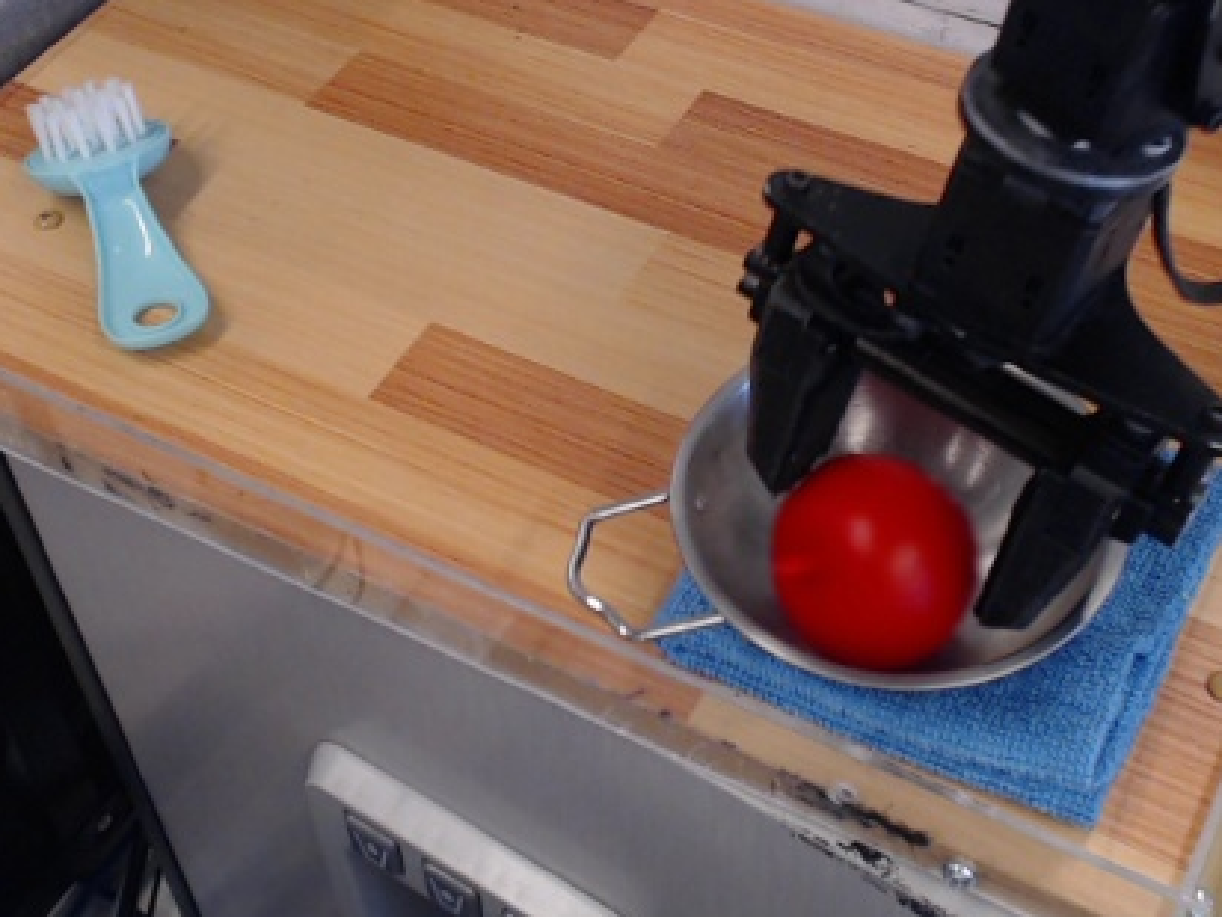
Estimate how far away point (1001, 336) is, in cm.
33.5
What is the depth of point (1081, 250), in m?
0.316
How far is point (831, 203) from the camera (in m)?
0.359
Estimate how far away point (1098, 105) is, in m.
0.297
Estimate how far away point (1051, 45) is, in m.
0.301
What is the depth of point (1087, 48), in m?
0.296
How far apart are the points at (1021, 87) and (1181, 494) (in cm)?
8.6
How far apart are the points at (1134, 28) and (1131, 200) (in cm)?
3.3
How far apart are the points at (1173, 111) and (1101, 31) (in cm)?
2.1
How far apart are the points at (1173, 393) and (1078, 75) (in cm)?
6.9
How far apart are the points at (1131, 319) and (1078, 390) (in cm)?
2.4
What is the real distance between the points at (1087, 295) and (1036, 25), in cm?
5.7
